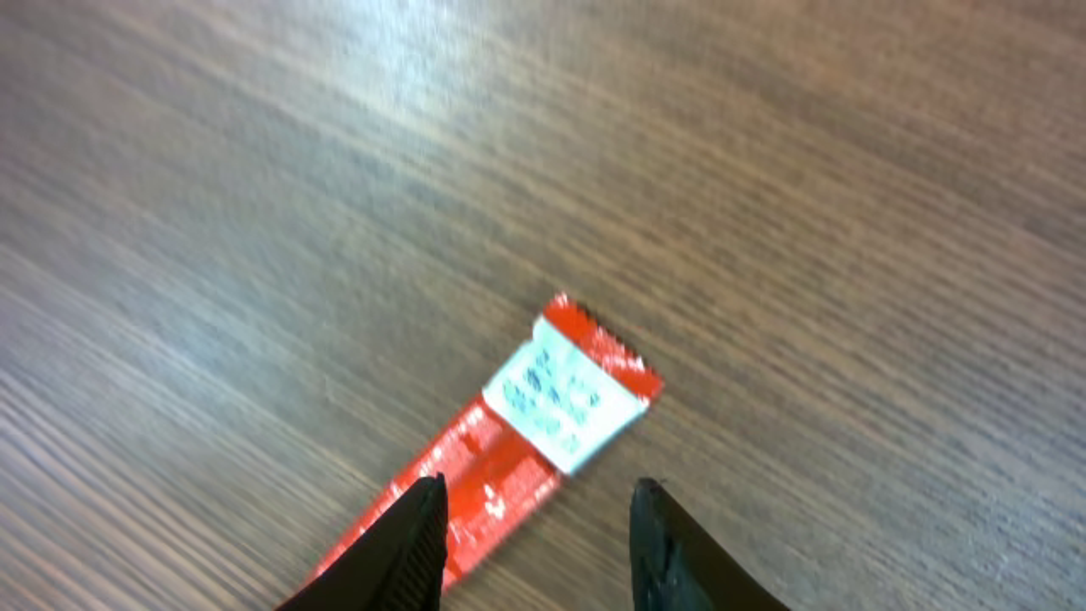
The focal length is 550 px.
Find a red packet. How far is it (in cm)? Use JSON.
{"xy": [574, 387], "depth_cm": 13.2}
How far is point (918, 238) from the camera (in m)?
0.116
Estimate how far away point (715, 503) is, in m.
0.133
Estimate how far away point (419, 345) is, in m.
0.145
